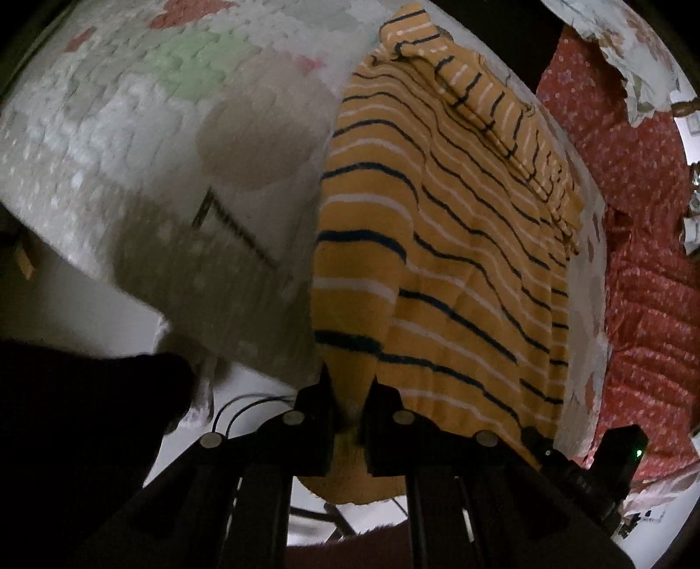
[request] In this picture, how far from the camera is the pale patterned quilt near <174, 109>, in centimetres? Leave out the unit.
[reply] 12.5
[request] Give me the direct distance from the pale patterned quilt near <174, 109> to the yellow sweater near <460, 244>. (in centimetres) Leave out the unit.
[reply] 23.4
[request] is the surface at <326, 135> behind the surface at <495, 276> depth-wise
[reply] no
